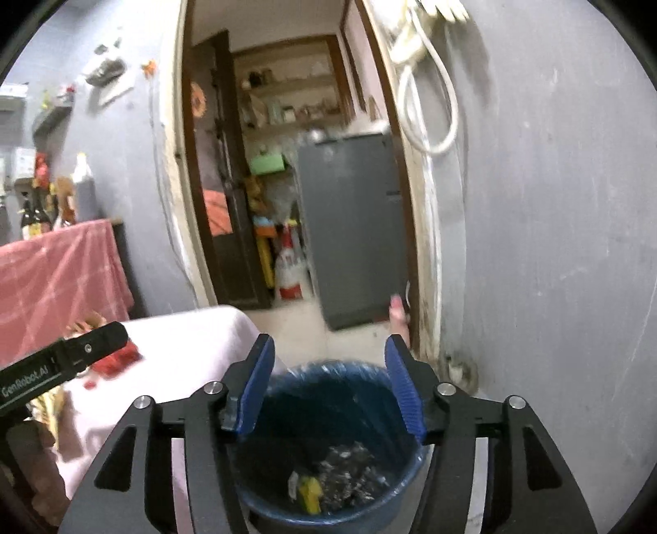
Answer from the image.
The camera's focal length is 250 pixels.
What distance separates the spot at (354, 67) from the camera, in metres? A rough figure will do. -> I'd estimate 1.38 metres.
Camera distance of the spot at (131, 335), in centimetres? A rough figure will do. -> It's 35 centimetres away.
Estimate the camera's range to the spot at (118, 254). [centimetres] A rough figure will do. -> About 58 centimetres from the camera.
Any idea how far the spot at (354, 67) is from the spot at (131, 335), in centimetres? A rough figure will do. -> 200 centimetres or so.
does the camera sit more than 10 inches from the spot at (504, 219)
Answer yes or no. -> Yes
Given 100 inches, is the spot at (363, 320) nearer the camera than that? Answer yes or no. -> Yes
